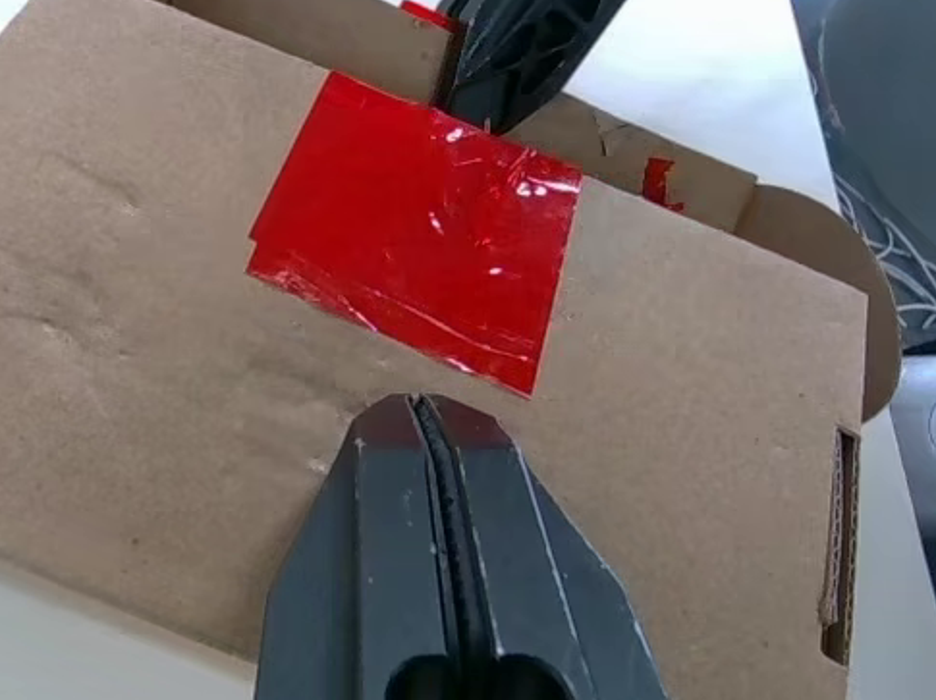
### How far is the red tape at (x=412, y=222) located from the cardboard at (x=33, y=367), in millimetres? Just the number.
59

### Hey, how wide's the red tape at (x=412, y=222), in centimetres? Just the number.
4.6

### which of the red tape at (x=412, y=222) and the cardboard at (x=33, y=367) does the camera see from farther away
red tape

